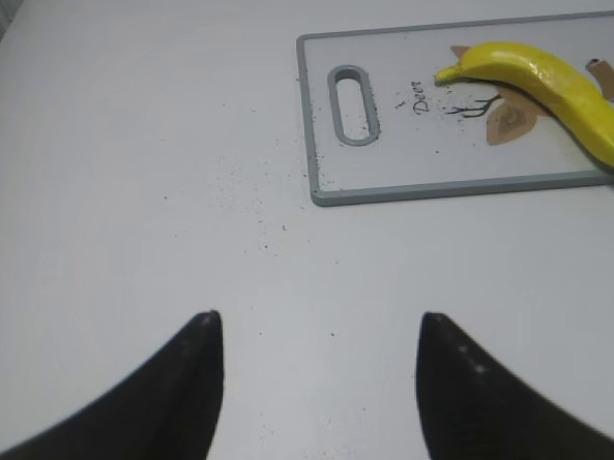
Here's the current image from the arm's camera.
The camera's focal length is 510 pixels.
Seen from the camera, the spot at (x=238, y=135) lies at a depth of 46cm.
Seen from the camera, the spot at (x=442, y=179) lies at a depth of 42cm.
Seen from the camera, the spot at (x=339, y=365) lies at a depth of 34cm.
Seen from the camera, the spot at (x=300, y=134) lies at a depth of 46cm.
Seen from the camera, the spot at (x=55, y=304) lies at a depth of 37cm.
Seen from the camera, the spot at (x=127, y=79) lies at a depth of 51cm.
